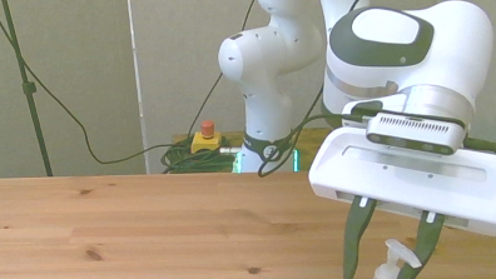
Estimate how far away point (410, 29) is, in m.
0.52
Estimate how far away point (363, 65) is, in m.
0.54
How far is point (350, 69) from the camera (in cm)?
54.7
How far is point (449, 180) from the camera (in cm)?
48.4
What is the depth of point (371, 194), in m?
0.51
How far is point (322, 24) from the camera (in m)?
0.70
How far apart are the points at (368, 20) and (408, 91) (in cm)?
9.1
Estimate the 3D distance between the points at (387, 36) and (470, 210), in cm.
20.1
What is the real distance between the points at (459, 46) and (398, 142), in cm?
11.9
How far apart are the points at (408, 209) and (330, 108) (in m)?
0.19
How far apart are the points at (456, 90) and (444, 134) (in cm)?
4.9
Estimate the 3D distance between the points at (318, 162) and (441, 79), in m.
0.15
